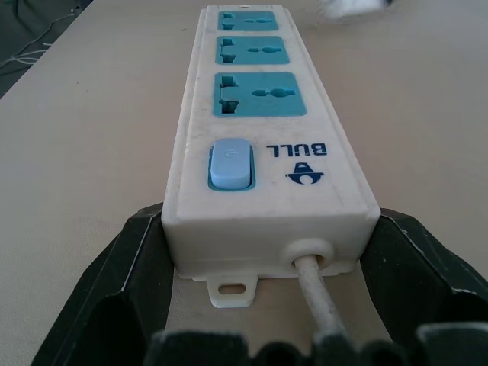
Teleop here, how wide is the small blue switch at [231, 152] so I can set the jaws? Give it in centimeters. 1 cm.
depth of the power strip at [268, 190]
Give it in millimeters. 81 mm.
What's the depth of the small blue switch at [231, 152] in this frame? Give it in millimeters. 85 mm.
